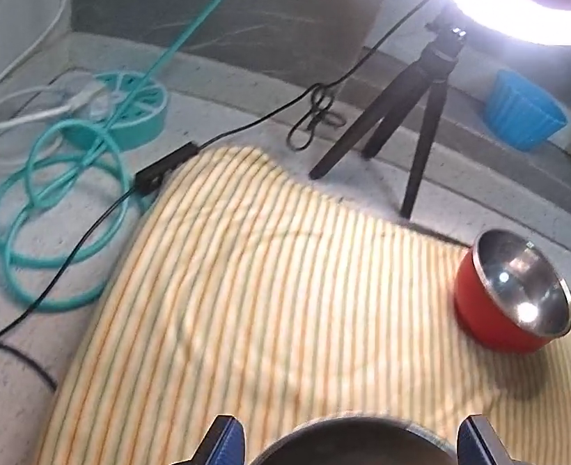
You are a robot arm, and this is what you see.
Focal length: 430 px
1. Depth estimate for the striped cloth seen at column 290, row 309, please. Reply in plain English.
That's 29.5 centimetres.
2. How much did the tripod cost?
Can't tell from the photo.
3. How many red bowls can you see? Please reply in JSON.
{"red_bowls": 1}
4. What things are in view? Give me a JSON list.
["striped cloth", "red bowl with a shiny metal inside", "blue container", "black tripod", "bright light", "teal cord", "teal round object", "black cable", "white plug", "gripper fingers"]
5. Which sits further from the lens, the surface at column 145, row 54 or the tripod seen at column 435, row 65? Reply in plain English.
The surface at column 145, row 54 lies farther out.
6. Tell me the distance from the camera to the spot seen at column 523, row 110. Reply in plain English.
The spot seen at column 523, row 110 sits about 44.3 centimetres away.
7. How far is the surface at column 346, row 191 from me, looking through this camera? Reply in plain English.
The surface at column 346, row 191 sits about 45.5 centimetres away.
